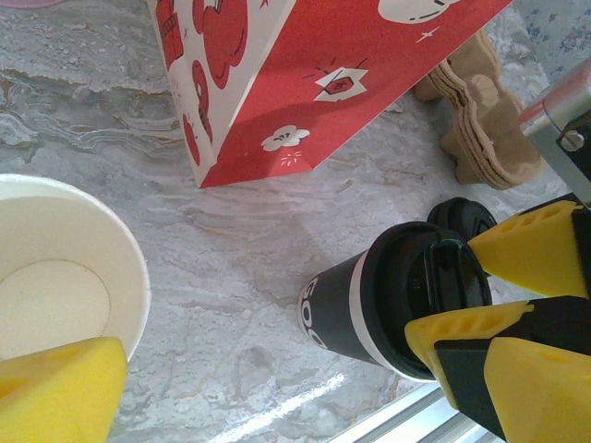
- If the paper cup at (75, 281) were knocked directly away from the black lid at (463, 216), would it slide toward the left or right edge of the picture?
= left
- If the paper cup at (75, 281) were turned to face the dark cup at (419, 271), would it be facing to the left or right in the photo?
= right
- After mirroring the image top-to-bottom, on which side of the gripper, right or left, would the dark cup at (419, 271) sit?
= right
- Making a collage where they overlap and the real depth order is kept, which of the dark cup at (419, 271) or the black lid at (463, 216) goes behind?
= the black lid
